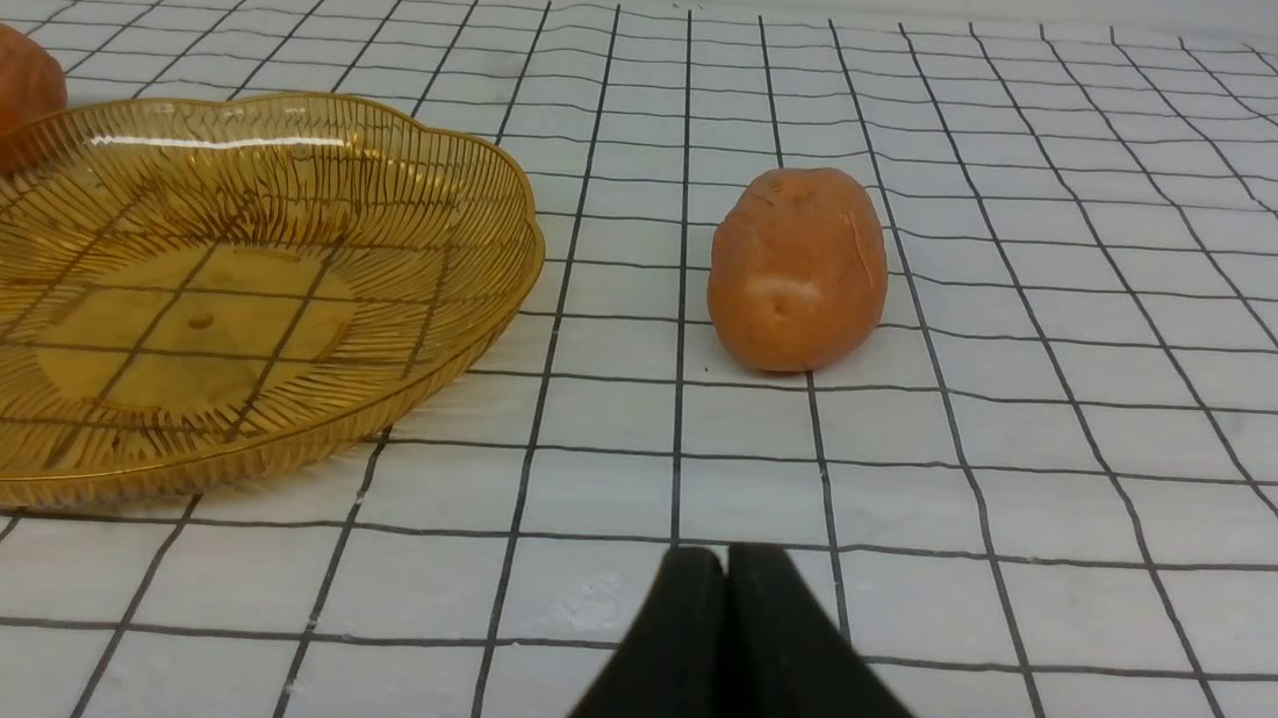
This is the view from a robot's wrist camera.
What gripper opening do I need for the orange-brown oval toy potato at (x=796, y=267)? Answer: Approx. 6.3 centimetres.
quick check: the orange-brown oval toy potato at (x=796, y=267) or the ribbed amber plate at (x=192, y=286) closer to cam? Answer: The orange-brown oval toy potato.
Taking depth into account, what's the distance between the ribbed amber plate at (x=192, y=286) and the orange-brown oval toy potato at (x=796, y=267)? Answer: Approx. 23.3 centimetres.
